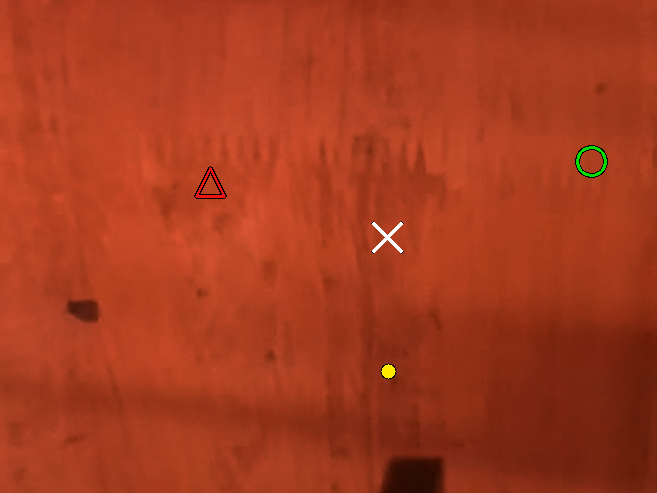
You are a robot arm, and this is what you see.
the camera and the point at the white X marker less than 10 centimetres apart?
nope
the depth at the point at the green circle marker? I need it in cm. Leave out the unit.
22.2
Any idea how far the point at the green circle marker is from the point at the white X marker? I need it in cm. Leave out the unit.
4.3
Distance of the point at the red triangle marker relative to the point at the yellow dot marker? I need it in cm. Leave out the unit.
5.1
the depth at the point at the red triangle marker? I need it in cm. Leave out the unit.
24.2
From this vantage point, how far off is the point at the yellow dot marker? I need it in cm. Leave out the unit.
24.0
